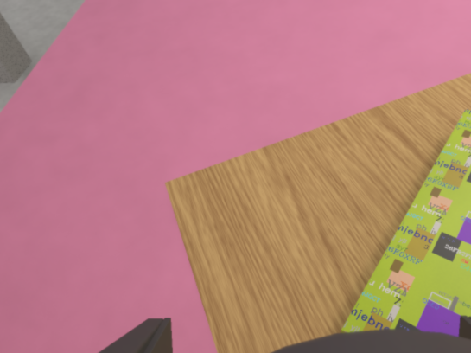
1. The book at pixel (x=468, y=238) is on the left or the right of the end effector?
right
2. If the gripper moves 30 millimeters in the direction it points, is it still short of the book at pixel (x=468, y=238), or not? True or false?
true
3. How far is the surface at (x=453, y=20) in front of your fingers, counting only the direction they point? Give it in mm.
285 millimeters
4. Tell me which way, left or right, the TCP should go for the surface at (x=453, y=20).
right
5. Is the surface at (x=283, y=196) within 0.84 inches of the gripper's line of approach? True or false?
false
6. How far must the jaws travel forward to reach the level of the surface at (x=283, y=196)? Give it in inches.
5.5 inches
